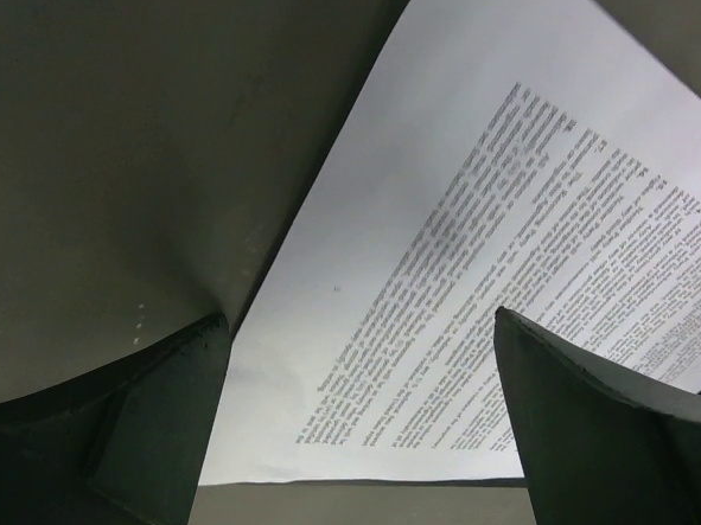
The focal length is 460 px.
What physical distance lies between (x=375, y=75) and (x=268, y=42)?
29mm

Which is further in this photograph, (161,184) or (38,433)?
(161,184)

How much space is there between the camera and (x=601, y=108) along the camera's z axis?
0.489 ft

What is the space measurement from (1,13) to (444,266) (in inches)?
5.52

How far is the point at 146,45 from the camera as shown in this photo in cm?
10.0

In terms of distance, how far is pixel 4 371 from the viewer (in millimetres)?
135

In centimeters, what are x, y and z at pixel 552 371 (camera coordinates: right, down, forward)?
(4.5, 2.4, 9.9)

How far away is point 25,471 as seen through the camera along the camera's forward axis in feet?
0.195

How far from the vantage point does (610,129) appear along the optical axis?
6.11 inches

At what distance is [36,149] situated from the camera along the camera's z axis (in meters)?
0.105

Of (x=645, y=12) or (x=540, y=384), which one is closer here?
(x=540, y=384)

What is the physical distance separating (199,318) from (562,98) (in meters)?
0.136

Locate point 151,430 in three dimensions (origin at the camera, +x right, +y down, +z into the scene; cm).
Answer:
(-4.2, 3.5, 9.4)

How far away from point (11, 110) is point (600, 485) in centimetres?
14.1

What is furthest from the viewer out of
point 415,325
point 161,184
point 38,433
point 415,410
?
point 415,410

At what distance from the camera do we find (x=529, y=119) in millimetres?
143

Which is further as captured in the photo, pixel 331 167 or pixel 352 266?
pixel 352 266

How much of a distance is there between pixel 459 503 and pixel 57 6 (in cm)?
32.8

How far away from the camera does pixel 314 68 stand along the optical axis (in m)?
0.114

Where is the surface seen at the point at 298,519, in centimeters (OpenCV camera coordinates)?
(-2.9, 14.1, 24.6)

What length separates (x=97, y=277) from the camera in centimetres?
12.8

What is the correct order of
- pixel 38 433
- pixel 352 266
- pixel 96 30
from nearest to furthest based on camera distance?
pixel 38 433 < pixel 96 30 < pixel 352 266

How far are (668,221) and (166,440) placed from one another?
210mm
